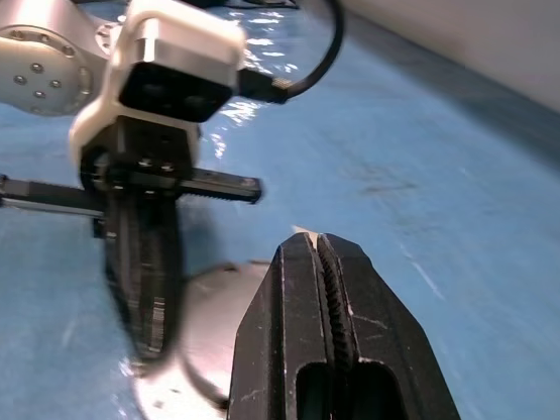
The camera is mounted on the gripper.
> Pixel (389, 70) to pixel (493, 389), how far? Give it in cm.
50.1 centimeters
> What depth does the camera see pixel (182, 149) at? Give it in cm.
18.7 centimeters
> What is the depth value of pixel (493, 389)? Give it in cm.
20.3 centimeters
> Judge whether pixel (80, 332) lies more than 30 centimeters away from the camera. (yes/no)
no
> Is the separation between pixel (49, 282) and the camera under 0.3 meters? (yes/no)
yes
